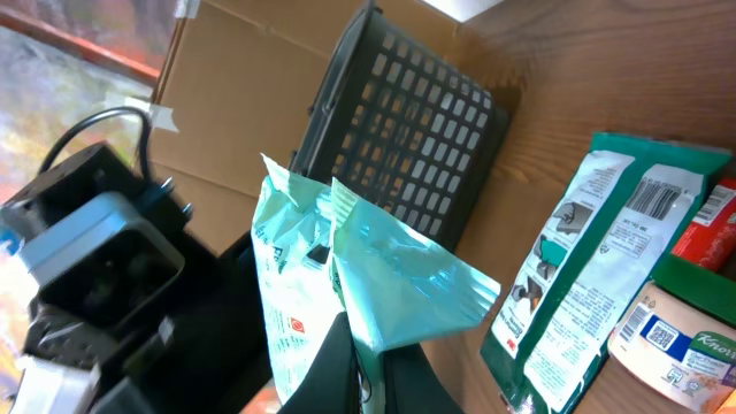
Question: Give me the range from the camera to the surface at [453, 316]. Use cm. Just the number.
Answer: 8.5

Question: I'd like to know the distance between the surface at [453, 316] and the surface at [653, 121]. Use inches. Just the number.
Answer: 15.6

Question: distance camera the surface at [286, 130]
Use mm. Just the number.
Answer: 897

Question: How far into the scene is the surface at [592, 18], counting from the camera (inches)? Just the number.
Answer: 19.4

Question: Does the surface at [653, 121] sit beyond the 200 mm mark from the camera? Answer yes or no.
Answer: Yes

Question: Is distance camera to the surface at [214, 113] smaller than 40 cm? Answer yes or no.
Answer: No

